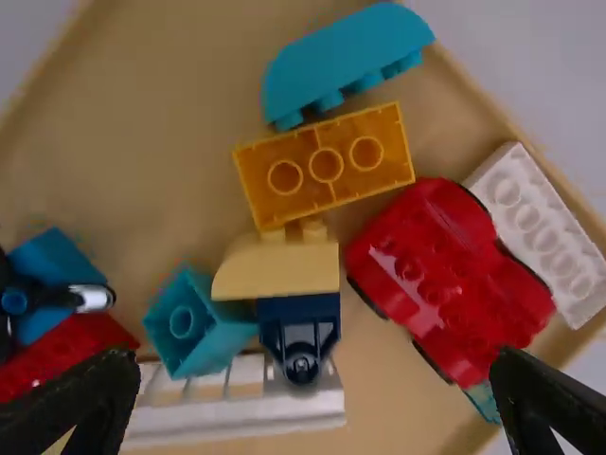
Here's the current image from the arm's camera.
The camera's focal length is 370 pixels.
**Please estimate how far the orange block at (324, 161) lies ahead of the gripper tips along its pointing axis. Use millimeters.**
72 mm ahead.

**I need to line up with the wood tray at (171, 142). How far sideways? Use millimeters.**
60 mm left to line up with the wood tray at (171, 142).

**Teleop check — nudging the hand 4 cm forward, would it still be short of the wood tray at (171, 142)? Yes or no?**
yes

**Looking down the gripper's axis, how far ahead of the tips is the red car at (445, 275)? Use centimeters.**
6.3 cm in the pointing direction.

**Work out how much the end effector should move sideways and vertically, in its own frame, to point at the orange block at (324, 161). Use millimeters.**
To line the gripper up with the orange block at (324, 161) in its own frame, it should move 5 mm right and 33 mm up.

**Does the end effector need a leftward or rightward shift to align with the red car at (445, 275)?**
From what I can see, right.

